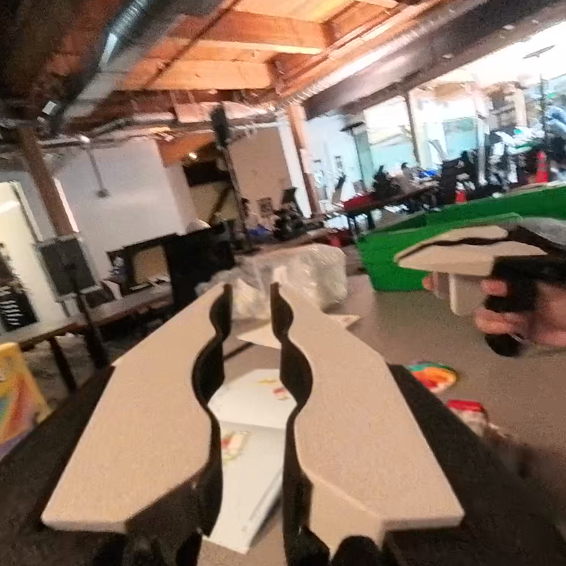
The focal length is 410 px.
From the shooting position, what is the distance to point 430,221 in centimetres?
85.3

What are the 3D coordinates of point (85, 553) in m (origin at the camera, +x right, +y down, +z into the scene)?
(-0.029, 0.040, 0.053)

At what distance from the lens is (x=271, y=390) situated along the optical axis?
427 millimetres

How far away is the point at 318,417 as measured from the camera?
0.080 metres

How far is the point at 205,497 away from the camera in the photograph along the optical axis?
66 millimetres

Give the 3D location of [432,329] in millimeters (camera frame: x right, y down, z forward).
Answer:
(178, 63, 504)

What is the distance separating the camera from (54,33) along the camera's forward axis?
3630 millimetres

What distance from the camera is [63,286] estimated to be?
202.0 cm

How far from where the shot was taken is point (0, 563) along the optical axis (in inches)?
2.00

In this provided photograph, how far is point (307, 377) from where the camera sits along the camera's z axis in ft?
0.310

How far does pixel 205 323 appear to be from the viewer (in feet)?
0.357
